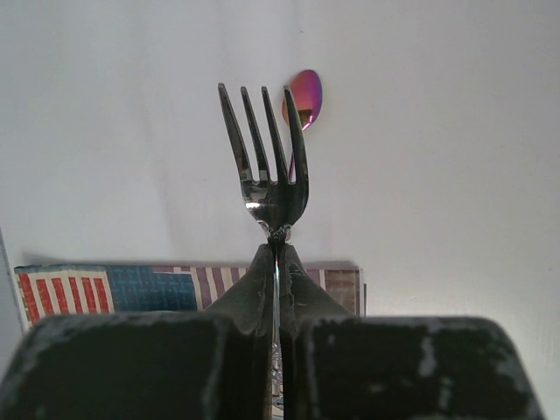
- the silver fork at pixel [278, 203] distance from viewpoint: 13.7 cm.
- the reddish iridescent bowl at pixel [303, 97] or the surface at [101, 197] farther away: The surface at [101, 197].
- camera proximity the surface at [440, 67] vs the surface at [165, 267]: The surface at [440, 67].
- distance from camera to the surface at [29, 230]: 39.9 cm.
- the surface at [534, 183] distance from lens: 28.8 cm.
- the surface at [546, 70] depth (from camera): 27.0 cm.
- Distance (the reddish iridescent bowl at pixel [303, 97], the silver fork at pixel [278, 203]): 19.2 cm.
